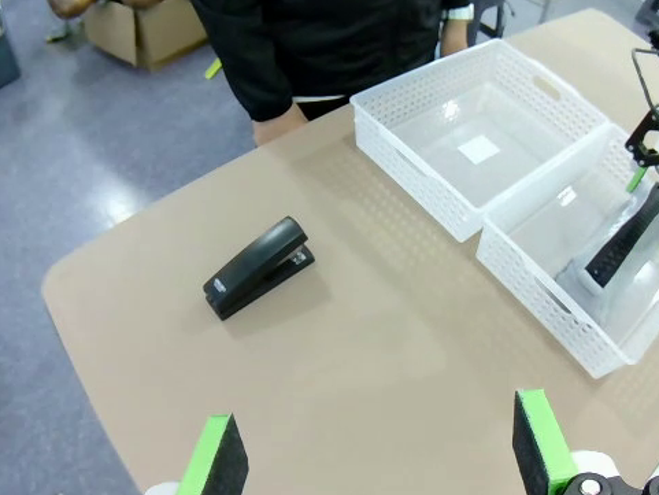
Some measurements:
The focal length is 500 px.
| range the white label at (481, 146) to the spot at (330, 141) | 20.4 centimeters |
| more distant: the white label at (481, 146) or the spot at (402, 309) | the white label at (481, 146) |
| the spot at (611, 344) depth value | 40.8 centimeters |
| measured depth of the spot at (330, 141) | 63.8 centimeters |
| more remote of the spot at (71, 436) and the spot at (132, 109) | the spot at (132, 109) |
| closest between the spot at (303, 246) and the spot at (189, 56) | the spot at (303, 246) |
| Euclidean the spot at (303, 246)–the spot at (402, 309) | 12.7 centimeters |
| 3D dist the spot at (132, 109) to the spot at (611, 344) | 210.8 centimeters |
